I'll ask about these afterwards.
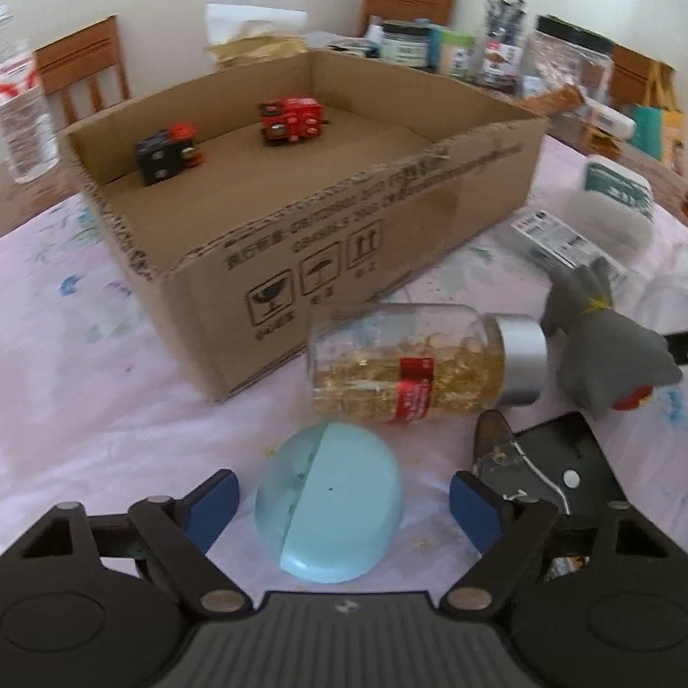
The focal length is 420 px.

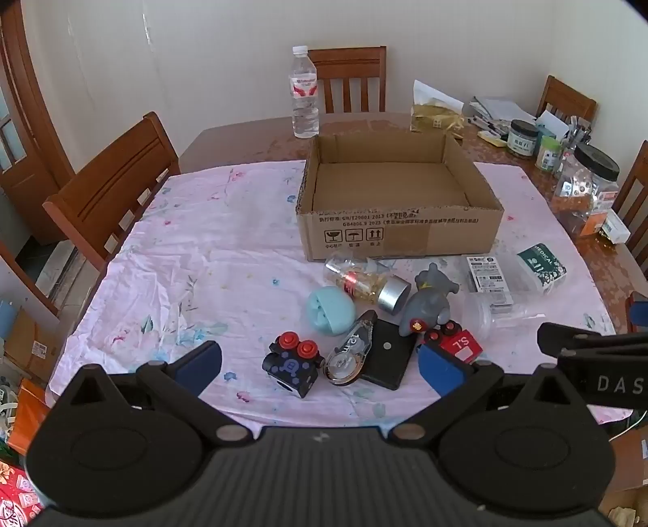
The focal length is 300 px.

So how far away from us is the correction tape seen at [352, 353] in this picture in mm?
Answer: 276 mm.
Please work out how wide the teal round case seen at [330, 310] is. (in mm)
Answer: 51 mm.
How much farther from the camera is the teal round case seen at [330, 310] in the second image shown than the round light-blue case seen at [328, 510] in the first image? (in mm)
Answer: 176 mm.
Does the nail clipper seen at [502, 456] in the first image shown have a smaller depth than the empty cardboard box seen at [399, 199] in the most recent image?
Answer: Yes.
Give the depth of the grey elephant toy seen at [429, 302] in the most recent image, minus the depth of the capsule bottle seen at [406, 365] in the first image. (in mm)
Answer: 128 mm.
